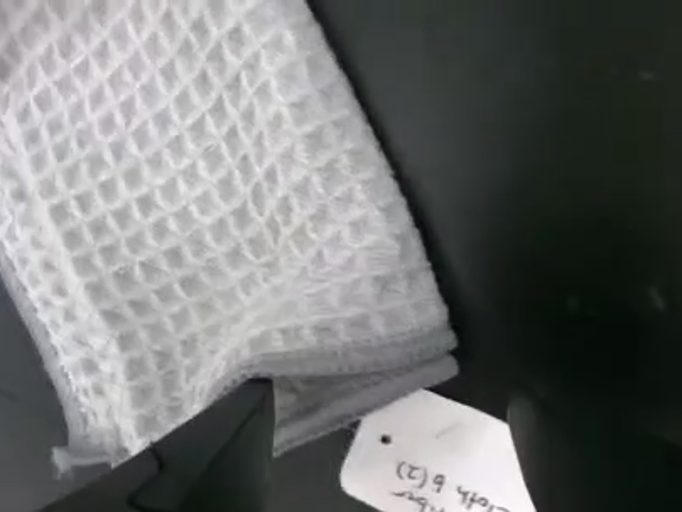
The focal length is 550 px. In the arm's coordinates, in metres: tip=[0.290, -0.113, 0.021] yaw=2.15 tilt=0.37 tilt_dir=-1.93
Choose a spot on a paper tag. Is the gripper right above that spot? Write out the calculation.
Paper tag: pixel (443, 479)
Where the gripper would land: (407, 387)
Offset right in the picture ≈ 0.009 m
Offset up in the picture ≈ -0.025 m
Picture right, in the arm's axes = (cos(yaw), sin(yaw)) = (cos(2.15), sin(2.15)) = (-0.547, 0.837)
Picture up, in the arm's axes = (-sin(yaw), cos(yaw)) = (-0.837, -0.547)
Move = offset right × picture right + offset up × picture up = 0.009 × (-0.547, 0.837) + (-0.025) × (-0.837, -0.547) = (0.016, 0.021) m
Goal = tip + move = (0.290, -0.113) + (0.016, 0.021) = (0.306, -0.092) m
Length of the move = √(0.016² + 0.021²) = 0.026 m
Lined up (within 0.02 m)? 0.026 ≥ 0.02, so no
